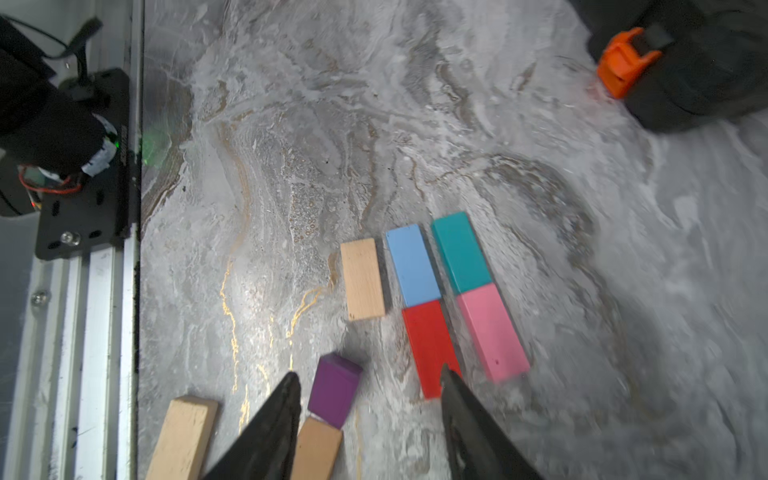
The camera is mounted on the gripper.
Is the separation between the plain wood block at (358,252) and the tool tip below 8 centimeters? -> No.
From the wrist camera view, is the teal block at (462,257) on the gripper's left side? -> No.
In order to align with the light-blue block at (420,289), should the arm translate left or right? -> From what I can see, right.
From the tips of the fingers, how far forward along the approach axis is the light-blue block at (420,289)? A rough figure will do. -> Approximately 0.11 meters.
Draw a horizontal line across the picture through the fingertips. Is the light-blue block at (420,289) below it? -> No.
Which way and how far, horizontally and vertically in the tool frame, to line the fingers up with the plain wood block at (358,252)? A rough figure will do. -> The gripper should go 0.01 meters left and 0.02 meters down.
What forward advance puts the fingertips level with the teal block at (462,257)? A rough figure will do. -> 0.12 meters or so.
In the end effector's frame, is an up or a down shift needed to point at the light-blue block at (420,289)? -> Go down.
